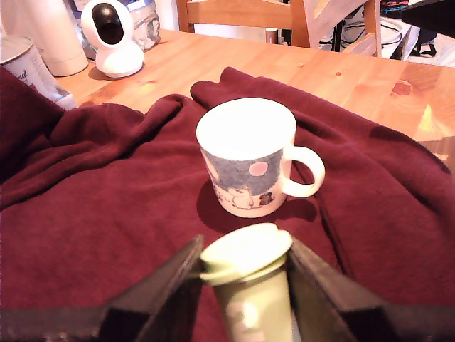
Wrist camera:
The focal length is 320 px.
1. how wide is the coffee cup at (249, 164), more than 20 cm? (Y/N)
N
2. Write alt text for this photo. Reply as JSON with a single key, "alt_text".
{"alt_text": "A white mug with a printed picture stands on a dark red cloth on a wooden table, with a pale object between dark gripper fingers in front of it."}
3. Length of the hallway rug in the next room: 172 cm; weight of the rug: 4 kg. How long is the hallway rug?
172 cm
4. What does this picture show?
It shows a wooden table partly covered by a dark red cloth, with a decorated white mug on the cloth, a pale object at the gripper in the foreground, and a few white items at the back.
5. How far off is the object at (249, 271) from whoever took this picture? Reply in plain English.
Roughly 10 cm.
